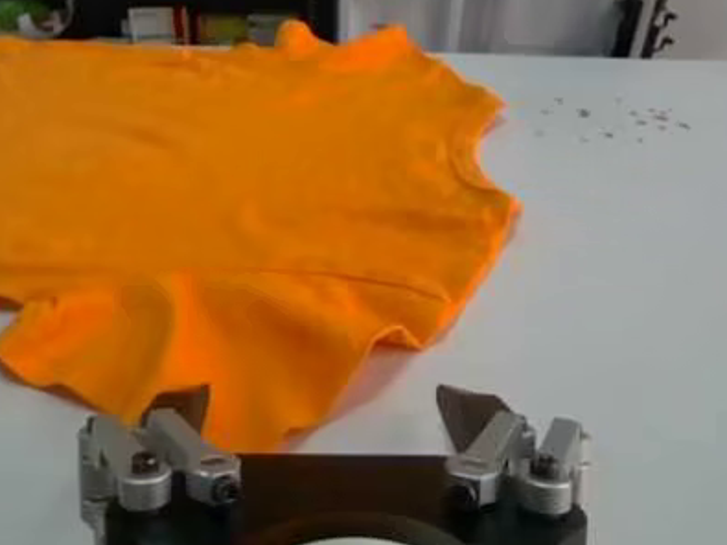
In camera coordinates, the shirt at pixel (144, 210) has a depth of 35.3 cm.
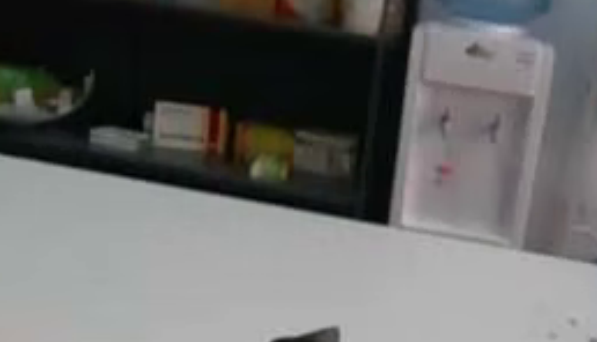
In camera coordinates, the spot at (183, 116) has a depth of 205.7 cm.
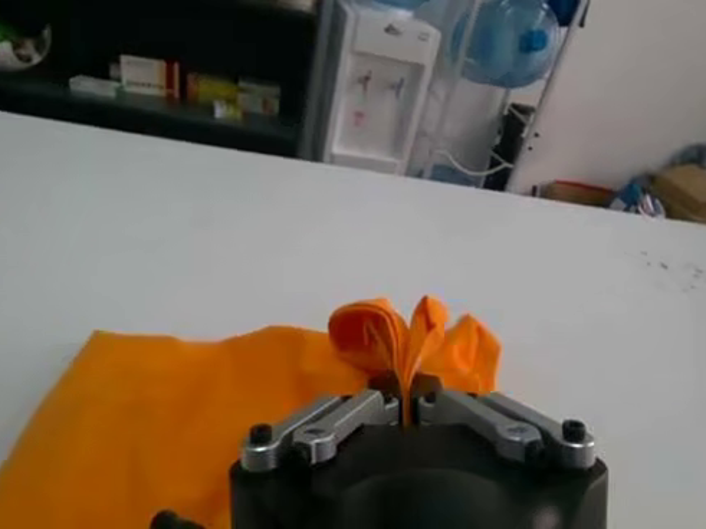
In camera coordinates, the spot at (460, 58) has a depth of 153.2 cm.
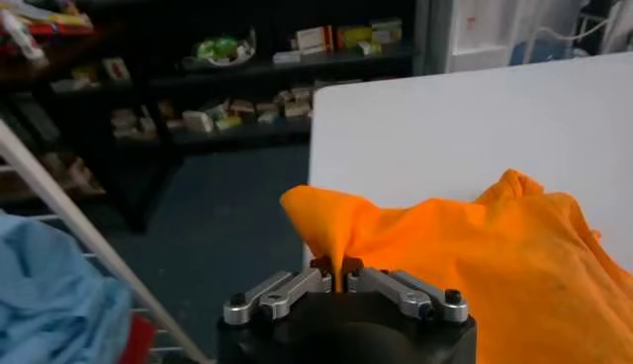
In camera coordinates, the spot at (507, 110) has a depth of 45.7 cm.
